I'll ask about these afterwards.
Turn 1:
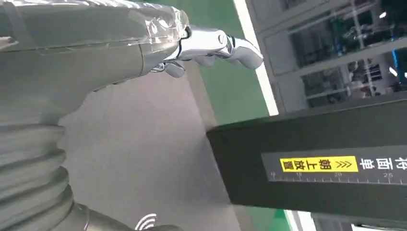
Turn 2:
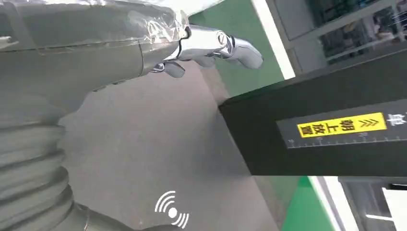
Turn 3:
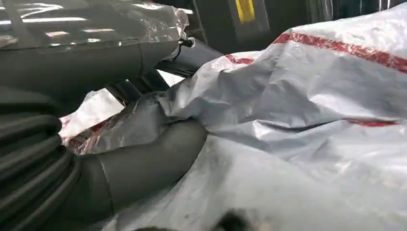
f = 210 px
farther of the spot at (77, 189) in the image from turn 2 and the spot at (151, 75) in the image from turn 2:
The spot at (151, 75) in the image from turn 2.
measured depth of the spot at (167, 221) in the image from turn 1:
0.288 m.
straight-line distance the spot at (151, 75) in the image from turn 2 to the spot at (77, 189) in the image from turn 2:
0.162 m.
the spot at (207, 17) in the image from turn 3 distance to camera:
0.296 m.
